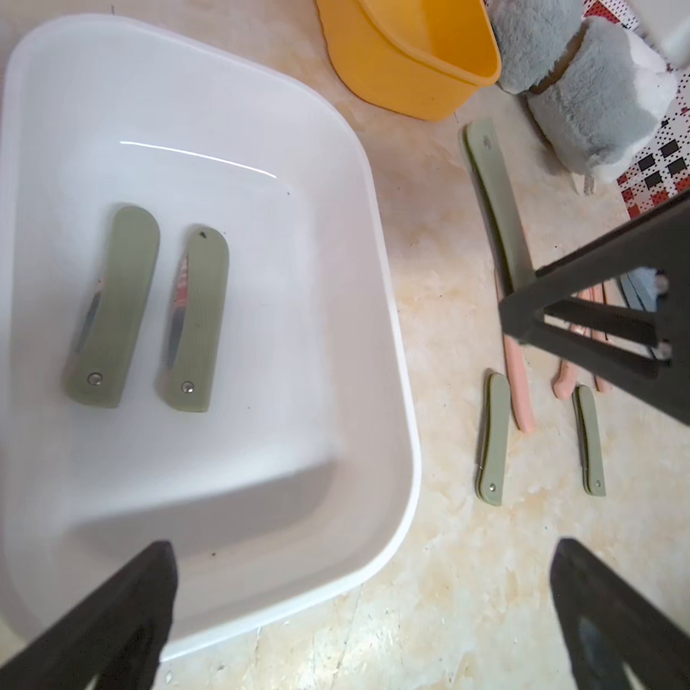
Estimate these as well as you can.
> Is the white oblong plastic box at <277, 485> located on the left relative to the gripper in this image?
yes
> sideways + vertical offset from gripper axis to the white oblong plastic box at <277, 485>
Left 46 millimeters, down 78 millimeters.
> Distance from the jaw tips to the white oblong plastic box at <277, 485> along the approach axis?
98 millimeters.
